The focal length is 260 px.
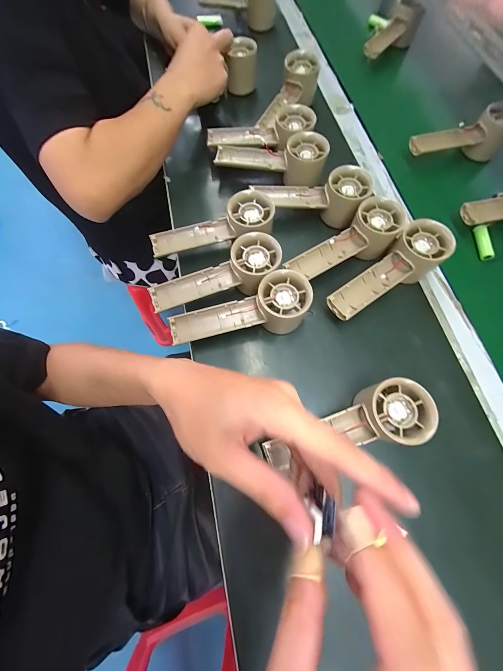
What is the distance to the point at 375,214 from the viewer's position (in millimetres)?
323

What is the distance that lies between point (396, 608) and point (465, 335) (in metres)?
0.32

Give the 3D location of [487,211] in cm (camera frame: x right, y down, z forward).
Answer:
(32.0, -17.1, 35.7)

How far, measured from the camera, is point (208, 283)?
314 mm

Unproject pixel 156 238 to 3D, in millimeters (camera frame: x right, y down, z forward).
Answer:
(-123, -127, 331)

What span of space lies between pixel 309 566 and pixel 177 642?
99.6 centimetres

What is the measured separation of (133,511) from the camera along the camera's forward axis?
352 mm

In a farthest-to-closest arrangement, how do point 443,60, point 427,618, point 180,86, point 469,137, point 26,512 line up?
point 443,60, point 469,137, point 180,86, point 26,512, point 427,618

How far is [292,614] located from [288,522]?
0.03 meters

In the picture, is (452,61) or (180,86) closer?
(180,86)

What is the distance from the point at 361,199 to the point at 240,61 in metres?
0.34

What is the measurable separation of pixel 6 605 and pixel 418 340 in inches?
17.83

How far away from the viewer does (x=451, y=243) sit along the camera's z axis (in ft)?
0.97

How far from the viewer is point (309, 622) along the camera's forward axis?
0.12m

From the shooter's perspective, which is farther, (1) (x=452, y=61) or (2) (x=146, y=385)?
(1) (x=452, y=61)

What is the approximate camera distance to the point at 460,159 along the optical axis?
45.0 centimetres

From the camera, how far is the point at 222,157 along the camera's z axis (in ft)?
1.27

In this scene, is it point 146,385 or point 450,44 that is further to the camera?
point 450,44

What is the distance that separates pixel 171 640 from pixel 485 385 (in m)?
1.04

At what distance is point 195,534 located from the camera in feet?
1.36

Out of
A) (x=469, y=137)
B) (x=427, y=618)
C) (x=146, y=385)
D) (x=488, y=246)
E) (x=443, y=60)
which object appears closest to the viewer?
(x=427, y=618)

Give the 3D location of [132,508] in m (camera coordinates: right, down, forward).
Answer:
(-0.158, 0.227, 0.353)

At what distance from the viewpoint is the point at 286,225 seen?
41.8 centimetres
